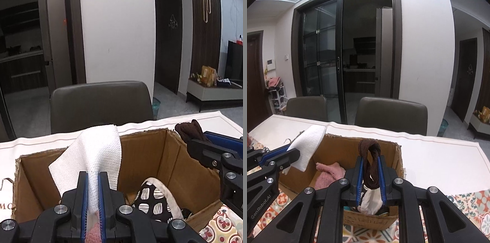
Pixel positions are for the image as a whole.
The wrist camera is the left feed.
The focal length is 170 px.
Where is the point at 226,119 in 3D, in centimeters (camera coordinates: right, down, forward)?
(45.5, -1.5, 63.6)

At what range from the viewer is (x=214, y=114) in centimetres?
67.2

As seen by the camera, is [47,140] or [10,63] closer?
[47,140]

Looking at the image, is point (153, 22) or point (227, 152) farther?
point (153, 22)

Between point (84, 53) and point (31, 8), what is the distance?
2391mm

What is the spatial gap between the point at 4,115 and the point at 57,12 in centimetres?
100.0

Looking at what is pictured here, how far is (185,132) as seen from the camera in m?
0.16

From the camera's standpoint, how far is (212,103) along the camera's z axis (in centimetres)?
237.9

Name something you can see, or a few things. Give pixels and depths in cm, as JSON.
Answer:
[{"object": "white waffle cloth", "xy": [94, 155], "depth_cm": 13.1}, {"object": "open cardboard box", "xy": [175, 150], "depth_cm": 26.0}]

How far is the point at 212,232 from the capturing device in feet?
0.79

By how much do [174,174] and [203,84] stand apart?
2.36 meters

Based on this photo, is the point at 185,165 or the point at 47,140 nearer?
the point at 185,165

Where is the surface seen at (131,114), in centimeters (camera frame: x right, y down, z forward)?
(3.8, -2.6, 62.7)

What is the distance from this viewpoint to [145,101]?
0.64 metres

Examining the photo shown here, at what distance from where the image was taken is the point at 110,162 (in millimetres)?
136

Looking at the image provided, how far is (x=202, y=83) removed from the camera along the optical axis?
7.439ft

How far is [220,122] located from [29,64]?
10.234 feet

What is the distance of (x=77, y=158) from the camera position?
135mm
